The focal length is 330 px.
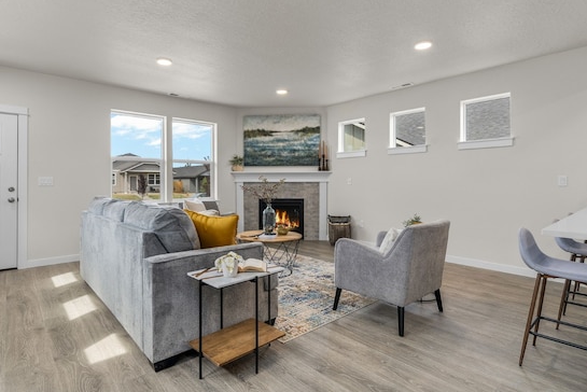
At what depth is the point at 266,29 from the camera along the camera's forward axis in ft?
10.1

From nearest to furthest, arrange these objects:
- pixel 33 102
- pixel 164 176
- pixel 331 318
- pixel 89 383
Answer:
pixel 89 383
pixel 331 318
pixel 33 102
pixel 164 176

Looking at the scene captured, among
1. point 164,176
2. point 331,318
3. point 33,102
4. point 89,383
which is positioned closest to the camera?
point 89,383

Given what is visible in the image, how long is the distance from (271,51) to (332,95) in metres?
2.09

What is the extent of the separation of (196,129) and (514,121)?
191 inches

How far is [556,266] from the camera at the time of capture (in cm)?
210

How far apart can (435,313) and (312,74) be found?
126 inches

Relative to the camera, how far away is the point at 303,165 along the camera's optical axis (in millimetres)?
6352

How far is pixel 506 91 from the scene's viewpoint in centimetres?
421

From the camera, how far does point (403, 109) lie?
521 cm

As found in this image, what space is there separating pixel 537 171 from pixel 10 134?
6.52 metres

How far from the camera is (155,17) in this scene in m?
2.80

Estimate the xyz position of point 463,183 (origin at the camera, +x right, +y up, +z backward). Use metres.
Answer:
(2.32, 0.18, -4.64)

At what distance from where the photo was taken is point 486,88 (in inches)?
172

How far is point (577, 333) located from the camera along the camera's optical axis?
2.64 metres

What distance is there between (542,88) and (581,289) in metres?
2.23

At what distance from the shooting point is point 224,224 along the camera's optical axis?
7.99 feet

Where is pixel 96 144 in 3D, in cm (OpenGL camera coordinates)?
(-292, 76, -468)

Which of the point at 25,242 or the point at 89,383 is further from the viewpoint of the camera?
the point at 25,242

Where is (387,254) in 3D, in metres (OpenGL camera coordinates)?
(0.72, -0.45, -2.62)

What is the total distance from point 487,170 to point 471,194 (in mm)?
369

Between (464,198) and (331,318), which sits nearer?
(331,318)

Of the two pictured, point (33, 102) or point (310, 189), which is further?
point (310, 189)
